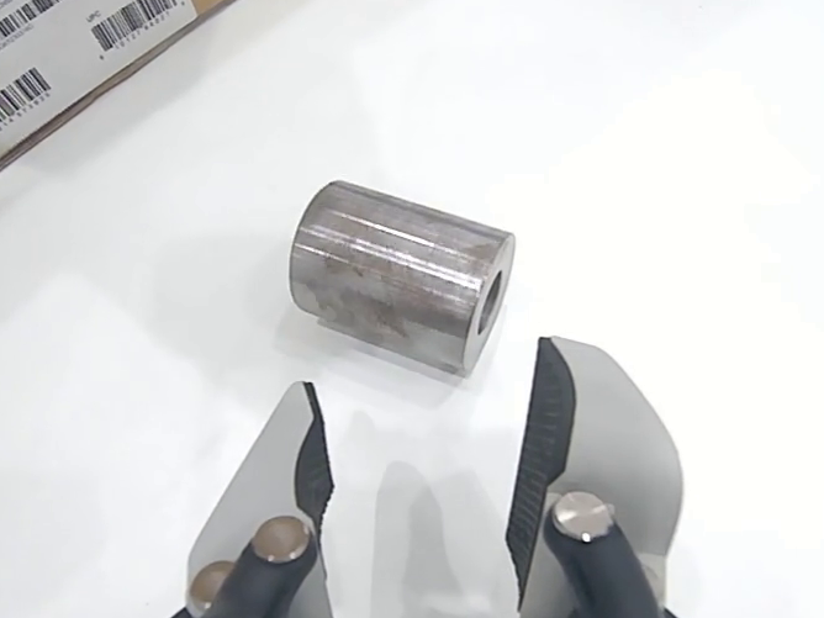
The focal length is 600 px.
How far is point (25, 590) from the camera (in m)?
0.162
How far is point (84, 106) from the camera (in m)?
0.219
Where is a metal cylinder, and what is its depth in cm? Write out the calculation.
Position in the image: (402, 292)
Edges: (374, 346), (419, 204)
Span in pixels = √((419 - 374)² + (346 - 204)²) = 149 px
Actual span ≈ 3.9 cm
Depth = focal length · actual span / span in pixels = 600 · 3.9 / 149 = 15.7 cm
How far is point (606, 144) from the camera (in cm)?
19.0
